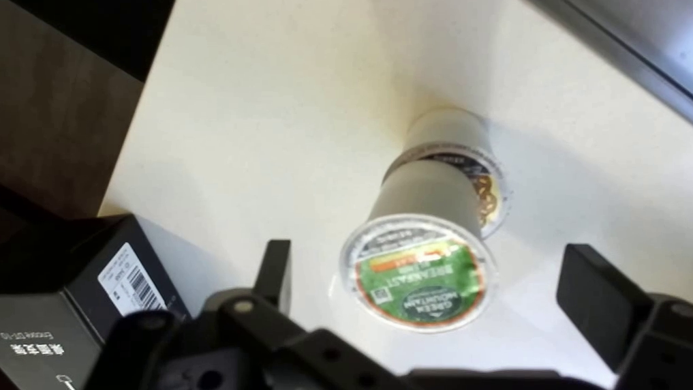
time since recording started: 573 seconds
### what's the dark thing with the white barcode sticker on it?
it's a black box, like product packaging.

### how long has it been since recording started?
573 seconds

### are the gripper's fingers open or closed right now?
they're open, with a wide gap between them.

### Tell me the distance from the viewpoint to the green printed lid at (x=420, y=280). Answer in metres.
0.15

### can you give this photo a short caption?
a robot gripper reaches toward two coffee pods on a white table.

